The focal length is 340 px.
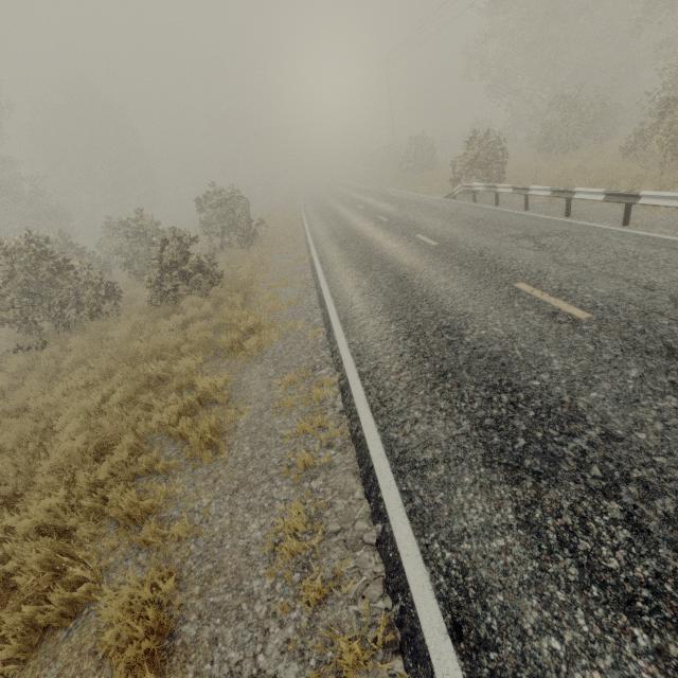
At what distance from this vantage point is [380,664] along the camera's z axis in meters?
2.37

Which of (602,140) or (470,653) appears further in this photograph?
(602,140)

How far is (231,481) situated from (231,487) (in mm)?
103

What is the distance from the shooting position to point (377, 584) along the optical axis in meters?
2.88

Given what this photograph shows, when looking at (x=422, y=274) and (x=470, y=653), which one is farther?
(x=422, y=274)

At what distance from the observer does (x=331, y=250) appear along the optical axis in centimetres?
1335

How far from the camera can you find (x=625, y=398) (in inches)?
143

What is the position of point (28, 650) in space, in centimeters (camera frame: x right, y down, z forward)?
(-290, 291, 316)

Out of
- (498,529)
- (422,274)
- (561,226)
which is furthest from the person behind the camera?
(561,226)

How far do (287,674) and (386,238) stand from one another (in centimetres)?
1195

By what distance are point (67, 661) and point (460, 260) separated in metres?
9.22

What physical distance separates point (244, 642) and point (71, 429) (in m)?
4.96

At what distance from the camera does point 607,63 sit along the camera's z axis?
24453 millimetres

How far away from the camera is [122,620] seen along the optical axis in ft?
8.98

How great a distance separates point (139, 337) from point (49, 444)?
4809mm

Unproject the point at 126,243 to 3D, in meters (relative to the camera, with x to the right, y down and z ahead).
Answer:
(-10.23, -4.62, 16.33)

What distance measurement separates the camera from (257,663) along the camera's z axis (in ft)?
8.64

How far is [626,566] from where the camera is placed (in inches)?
95.2

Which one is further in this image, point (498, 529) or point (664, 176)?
point (664, 176)

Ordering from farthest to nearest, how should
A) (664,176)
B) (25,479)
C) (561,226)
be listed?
(664,176), (561,226), (25,479)

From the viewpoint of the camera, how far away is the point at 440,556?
2.82 m

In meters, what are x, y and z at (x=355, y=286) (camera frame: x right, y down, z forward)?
(0.44, -1.39, 9.00)
